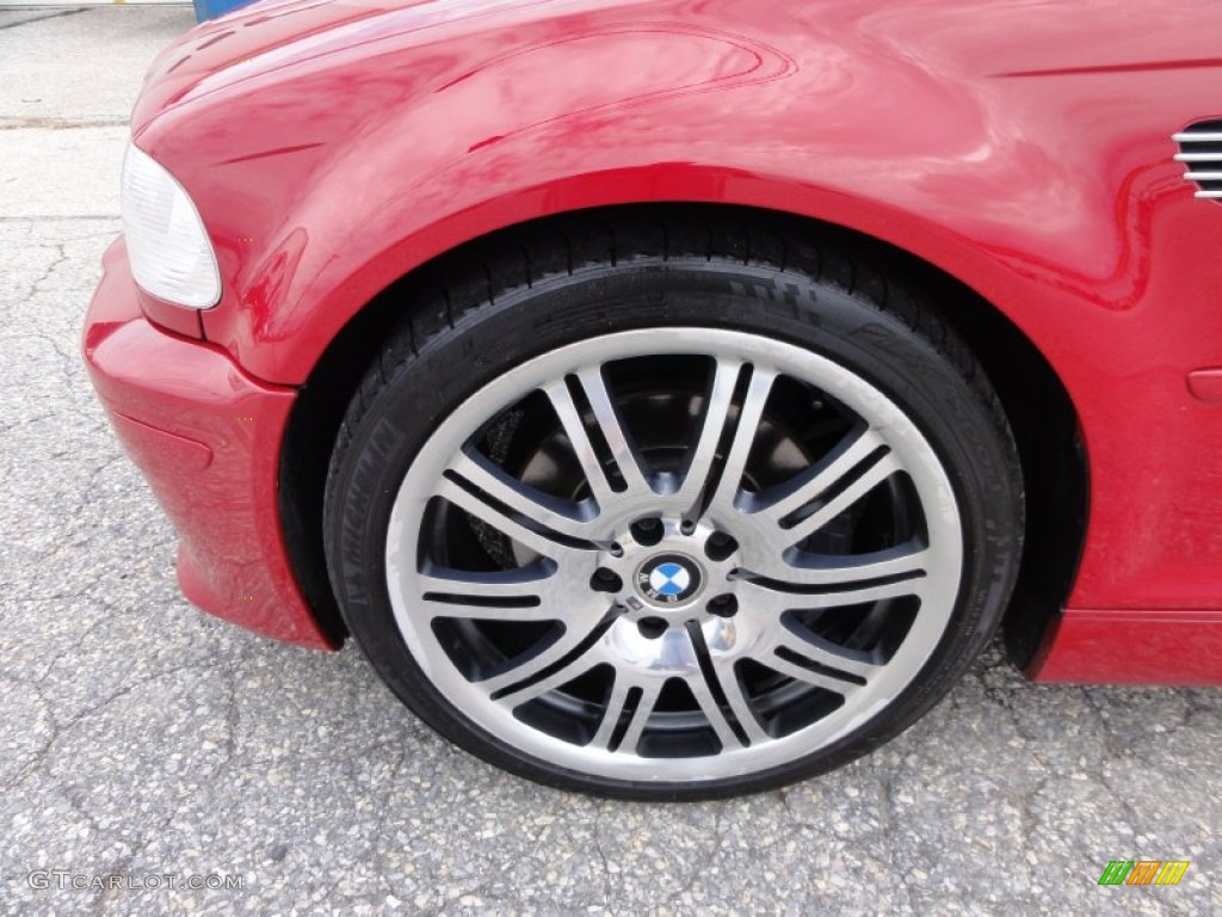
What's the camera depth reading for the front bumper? 4.4 feet
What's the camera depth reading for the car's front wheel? 4.3 feet
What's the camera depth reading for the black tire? 3.9 feet
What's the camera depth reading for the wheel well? 4.3 feet
